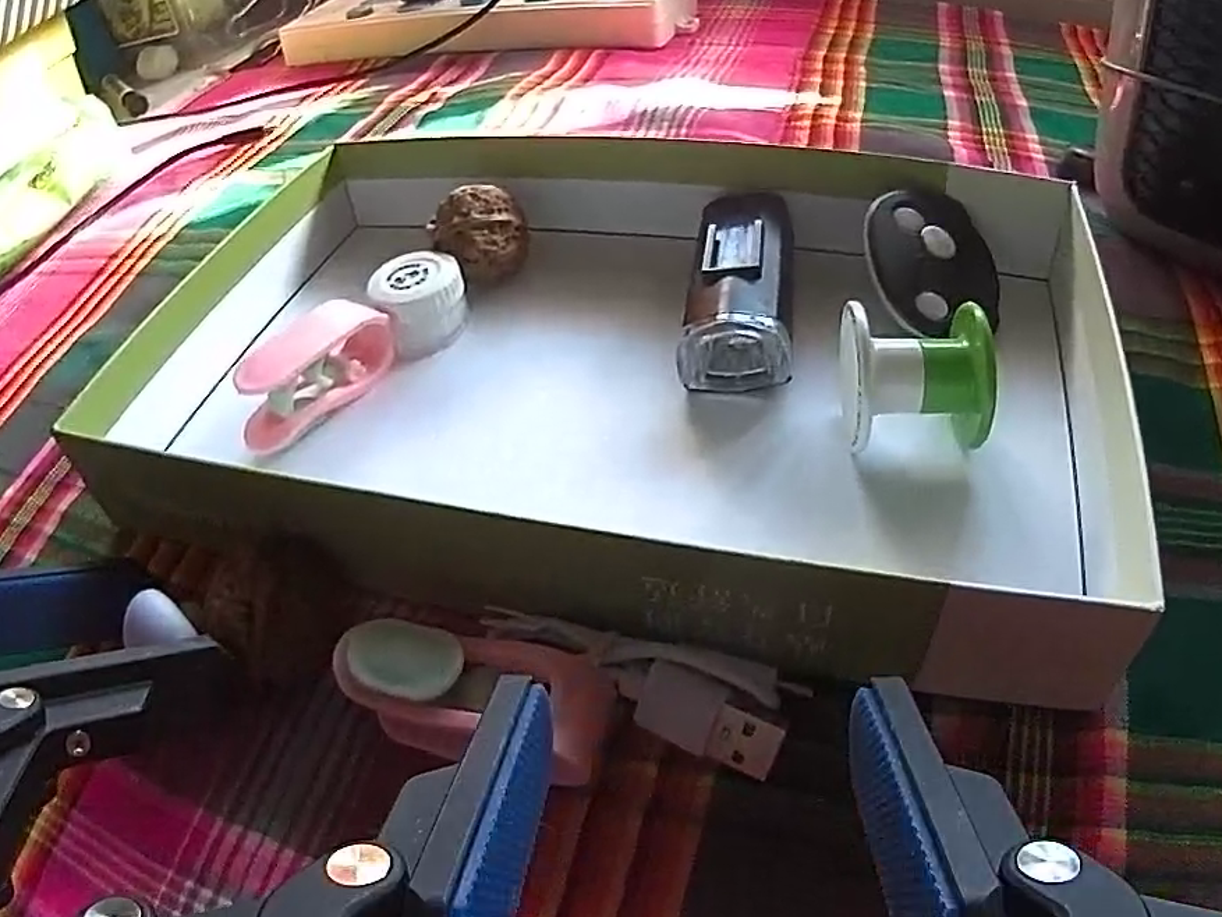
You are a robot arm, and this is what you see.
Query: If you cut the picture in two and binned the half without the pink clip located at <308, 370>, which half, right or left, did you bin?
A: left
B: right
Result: B
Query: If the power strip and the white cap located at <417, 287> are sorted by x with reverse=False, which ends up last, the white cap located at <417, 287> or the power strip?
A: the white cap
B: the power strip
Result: B
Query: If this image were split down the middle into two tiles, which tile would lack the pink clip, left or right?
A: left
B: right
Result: B
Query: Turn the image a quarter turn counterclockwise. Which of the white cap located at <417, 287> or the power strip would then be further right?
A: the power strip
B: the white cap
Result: B
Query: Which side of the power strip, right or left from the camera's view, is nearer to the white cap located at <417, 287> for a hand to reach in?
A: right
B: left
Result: B
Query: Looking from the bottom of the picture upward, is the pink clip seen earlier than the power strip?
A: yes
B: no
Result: A
